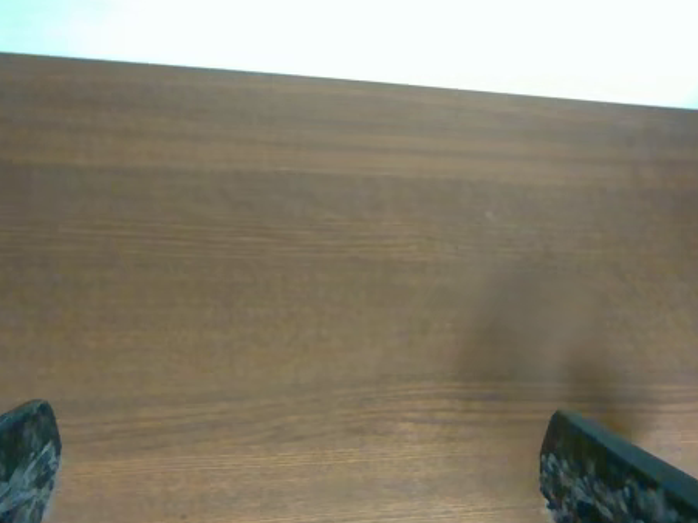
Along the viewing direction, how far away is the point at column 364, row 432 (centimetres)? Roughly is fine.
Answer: In this image, the depth of the point at column 364, row 432 is roughly 43 cm.
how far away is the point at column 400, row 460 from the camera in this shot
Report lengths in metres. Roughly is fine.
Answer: The distance from the camera to the point at column 400, row 460 is 0.43 m.
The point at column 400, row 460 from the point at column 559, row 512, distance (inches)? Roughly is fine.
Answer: A straight line from the point at column 400, row 460 to the point at column 559, row 512 would be 14 in long.
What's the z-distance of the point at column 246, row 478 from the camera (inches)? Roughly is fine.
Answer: From the lens, the point at column 246, row 478 is about 15 in away.
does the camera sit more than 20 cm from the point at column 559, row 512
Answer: no
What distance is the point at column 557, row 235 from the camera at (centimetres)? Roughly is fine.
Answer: The camera is separated from the point at column 557, row 235 by 59 cm.
